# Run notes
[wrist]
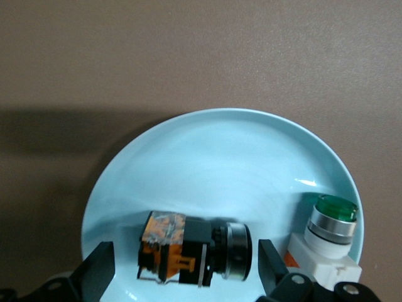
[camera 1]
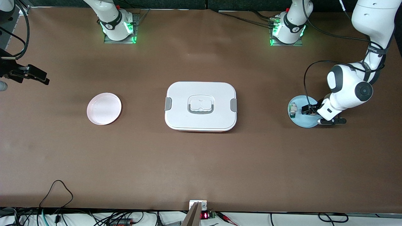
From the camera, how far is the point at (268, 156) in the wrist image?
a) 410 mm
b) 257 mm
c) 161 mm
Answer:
c) 161 mm
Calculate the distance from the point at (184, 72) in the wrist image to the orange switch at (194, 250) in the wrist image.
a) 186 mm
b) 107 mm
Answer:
b) 107 mm
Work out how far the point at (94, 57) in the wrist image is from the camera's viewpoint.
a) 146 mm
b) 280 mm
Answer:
a) 146 mm
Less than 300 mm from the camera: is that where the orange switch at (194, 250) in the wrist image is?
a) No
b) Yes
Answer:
b) Yes
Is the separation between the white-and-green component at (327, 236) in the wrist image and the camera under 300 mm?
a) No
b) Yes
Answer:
b) Yes
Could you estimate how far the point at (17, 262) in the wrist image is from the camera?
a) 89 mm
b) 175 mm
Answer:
b) 175 mm
